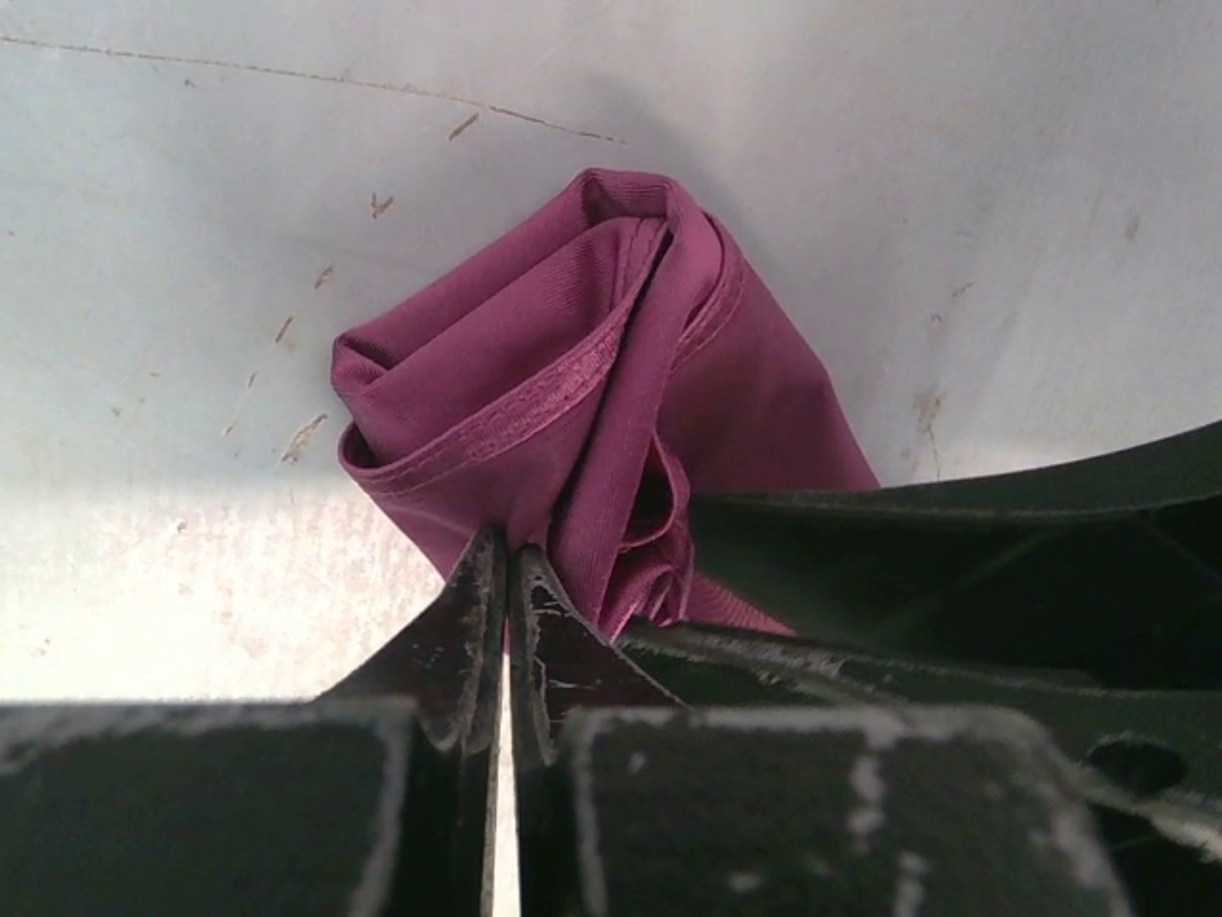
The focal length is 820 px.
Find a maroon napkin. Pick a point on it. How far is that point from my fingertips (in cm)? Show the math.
Where the fingertips would meet: at (511, 560), depth ≈ 14.9 cm
Maroon napkin: at (590, 383), depth ≈ 13.5 cm
Forward = object depth − fingertip depth = 13.5 − 14.9 = -1.4 cm
Right of the fingertips ≈ 1.3 cm
Down from the fingertips ≈ -3.1 cm
Distance = √(forward² + right² + down²) = √((-1.4)² + 1.3² + (-3.1)²) = 3.6 cm
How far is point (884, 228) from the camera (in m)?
0.179
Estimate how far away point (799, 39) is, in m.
0.154
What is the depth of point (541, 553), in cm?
13.4
